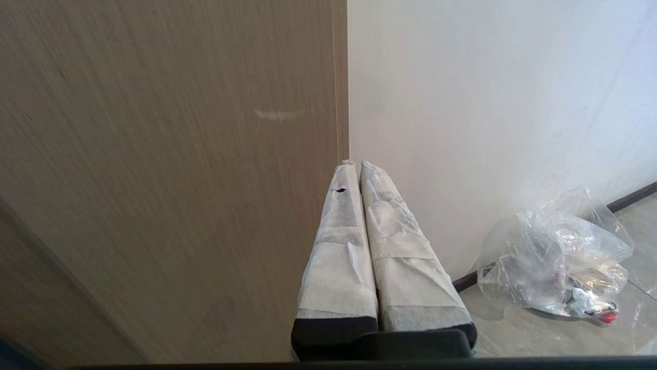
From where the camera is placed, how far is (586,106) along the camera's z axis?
2.171ft

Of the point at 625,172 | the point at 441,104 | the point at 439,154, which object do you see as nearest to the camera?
the point at 441,104

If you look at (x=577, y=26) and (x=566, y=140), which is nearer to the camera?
(x=577, y=26)

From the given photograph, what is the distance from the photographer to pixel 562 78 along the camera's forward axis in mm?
580

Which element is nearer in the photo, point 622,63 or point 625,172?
point 622,63

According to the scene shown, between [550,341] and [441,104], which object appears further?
[550,341]

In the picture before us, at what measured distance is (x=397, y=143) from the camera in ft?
1.634

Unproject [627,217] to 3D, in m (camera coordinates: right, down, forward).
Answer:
(0.954, 0.088, 1.065)

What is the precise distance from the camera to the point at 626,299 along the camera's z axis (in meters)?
0.846

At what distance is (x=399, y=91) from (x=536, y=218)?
20.20 inches

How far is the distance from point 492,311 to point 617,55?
0.607m

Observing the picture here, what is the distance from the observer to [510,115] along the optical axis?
574 mm

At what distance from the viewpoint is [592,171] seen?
856 mm

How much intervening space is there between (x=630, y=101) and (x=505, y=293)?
52.4cm

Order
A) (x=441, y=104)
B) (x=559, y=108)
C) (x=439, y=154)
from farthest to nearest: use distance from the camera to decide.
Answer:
(x=559, y=108), (x=439, y=154), (x=441, y=104)

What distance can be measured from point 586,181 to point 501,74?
56.7 cm

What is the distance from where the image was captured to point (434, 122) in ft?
1.657

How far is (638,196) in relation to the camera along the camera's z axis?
3.642 feet

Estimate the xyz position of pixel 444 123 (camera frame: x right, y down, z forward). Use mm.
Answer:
(176, -102, 516)

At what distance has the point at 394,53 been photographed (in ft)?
1.350

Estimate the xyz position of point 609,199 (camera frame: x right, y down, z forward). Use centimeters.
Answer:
(86.4, 3.0, 103.0)

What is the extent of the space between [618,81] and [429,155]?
45.9 centimetres

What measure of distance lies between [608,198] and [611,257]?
1.270 feet
